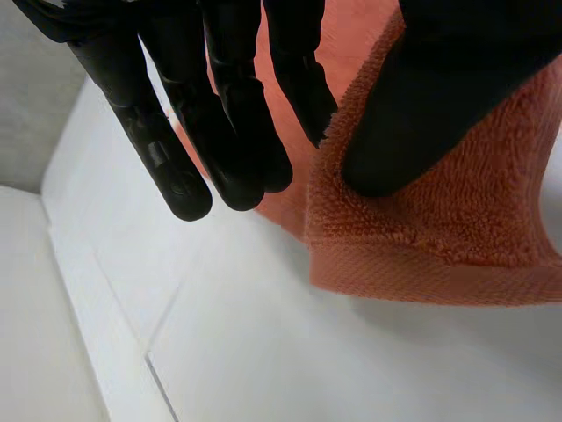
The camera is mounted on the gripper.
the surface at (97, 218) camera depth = 17 inches
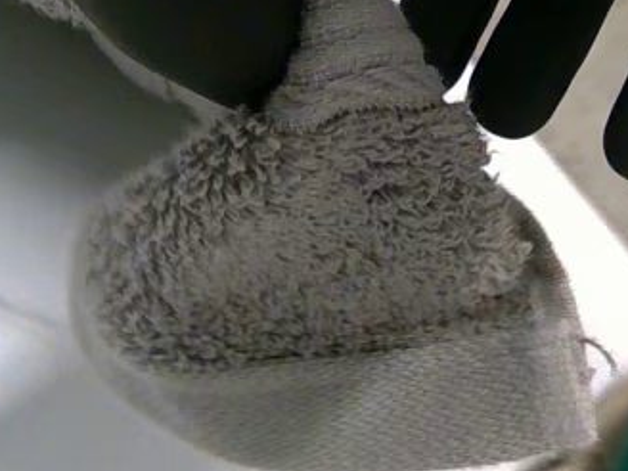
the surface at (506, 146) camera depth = 24 inches
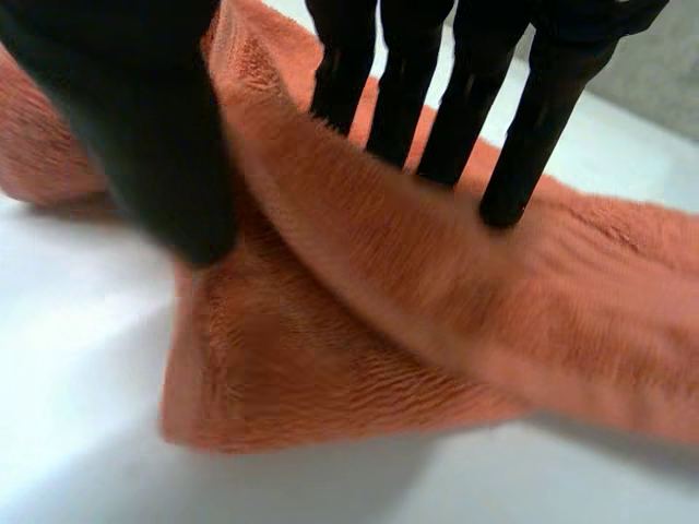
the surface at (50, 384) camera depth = 5 inches
